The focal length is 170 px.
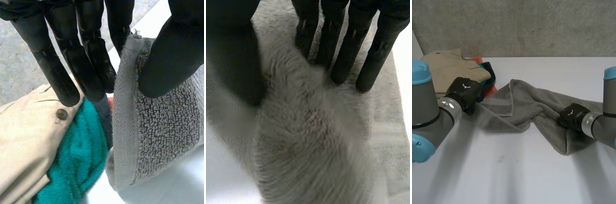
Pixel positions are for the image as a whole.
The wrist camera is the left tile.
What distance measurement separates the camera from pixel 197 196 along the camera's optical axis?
15.7cm

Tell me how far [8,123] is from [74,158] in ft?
0.34

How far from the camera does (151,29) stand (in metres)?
0.55

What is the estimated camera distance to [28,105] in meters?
0.25

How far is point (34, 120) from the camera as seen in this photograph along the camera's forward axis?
224 millimetres

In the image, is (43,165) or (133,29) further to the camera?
(133,29)

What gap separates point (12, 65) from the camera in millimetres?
569

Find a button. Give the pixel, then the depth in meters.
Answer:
(61, 114), 0.229 meters

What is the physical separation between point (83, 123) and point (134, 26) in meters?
0.62

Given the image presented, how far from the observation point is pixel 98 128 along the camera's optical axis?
25.8 cm

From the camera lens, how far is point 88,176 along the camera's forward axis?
239 mm

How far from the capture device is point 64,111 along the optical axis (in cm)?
23.3

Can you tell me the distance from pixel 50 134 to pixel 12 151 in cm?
4.5

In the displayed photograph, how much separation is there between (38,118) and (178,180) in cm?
18.7

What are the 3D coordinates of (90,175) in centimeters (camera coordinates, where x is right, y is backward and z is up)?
(-1.7, -24.0, -10.6)

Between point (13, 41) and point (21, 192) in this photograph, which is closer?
point (21, 192)

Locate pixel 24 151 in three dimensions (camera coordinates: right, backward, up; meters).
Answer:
(-0.087, -0.194, -0.056)

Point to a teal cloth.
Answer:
[77,157]

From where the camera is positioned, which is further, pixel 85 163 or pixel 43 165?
pixel 85 163
